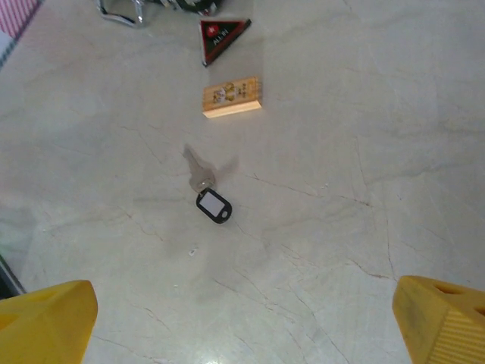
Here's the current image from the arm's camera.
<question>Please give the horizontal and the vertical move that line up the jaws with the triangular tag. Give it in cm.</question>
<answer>left by 2.4 cm and up by 7.6 cm</answer>
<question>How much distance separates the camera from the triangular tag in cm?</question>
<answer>about 32.8 cm</answer>
